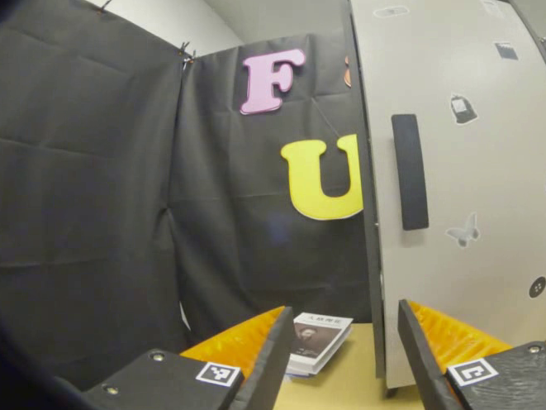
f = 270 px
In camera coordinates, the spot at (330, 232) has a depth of 35 in.
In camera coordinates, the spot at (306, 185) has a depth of 36 in.
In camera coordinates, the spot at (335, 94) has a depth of 36 in.
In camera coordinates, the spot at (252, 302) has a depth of 39 in.
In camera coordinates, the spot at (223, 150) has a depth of 41 in.
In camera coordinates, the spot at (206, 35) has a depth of 71 in.
